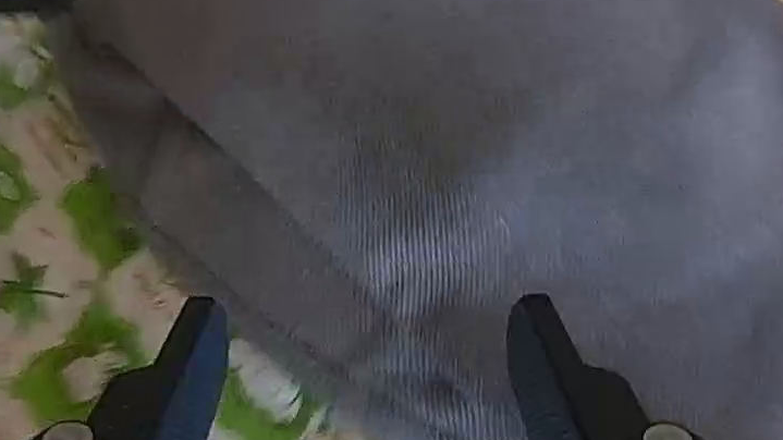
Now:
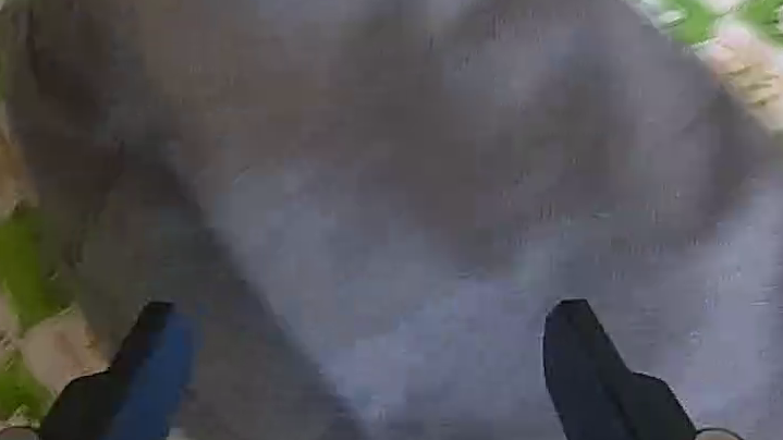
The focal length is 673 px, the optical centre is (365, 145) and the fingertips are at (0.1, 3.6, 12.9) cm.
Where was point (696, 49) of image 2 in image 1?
out of view
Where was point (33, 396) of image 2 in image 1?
[120, 331]
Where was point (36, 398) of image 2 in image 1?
[123, 332]
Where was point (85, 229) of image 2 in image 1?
[144, 181]
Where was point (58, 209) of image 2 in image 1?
[121, 167]
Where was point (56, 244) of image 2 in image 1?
[124, 196]
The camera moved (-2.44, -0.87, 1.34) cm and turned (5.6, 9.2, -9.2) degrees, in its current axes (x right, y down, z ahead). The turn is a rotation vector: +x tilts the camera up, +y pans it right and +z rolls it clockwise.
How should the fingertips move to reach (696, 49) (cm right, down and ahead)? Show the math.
Same point in image 1: out of view, so can't triangulate
Depth ~ 20.2 cm
Right of the camera ~ 11.0 cm
Down from the camera ~ -3.2 cm
Offset = (right, down, depth) - fingertips = (11.0, -3.2, 20.2) - (0.1, 3.6, 12.9) = (10.9, -6.8, 7.3) cm
Between the fingers? no
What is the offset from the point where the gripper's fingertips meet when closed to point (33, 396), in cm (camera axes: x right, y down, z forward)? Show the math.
Same point in image 1: (120, 331)
Lens distortion: too large to triangulate
Depth ~ 15.3 cm
Right of the camera ~ -8.8 cm
Down from the camera ~ 6.6 cm
Offset = (right, down, depth) - fingertips = (-8.8, 6.6, 15.3) - (0.1, 3.6, 12.9) = (-8.9, 3.0, 2.4) cm
Between the fingers? no
